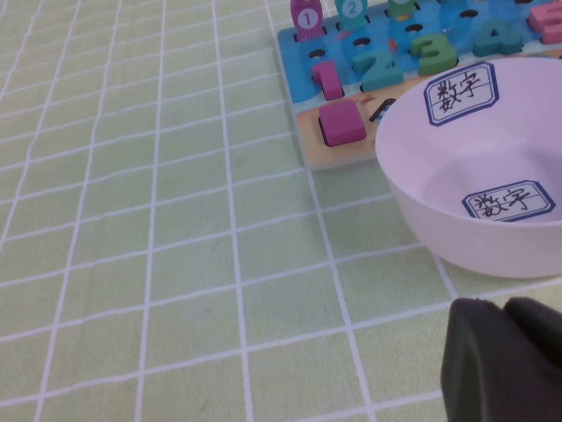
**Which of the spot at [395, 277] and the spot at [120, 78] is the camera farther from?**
When the spot at [395, 277] and the spot at [120, 78] are compared by camera distance, the farther is the spot at [120, 78].

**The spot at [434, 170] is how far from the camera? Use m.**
Relative to the camera, the spot at [434, 170] sits at a depth of 0.359 m.

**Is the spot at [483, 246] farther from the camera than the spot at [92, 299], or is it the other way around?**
In terms of distance to the camera, between the spot at [483, 246] and the spot at [92, 299] the larger belongs to the spot at [92, 299].

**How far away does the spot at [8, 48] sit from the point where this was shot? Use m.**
The spot at [8, 48] appears at a camera distance of 0.684 m.

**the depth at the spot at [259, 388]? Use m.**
The spot at [259, 388] sits 0.284 m from the camera.

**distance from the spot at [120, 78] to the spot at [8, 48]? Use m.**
Going straight from the spot at [120, 78] to the spot at [8, 48] covers 0.204 m.

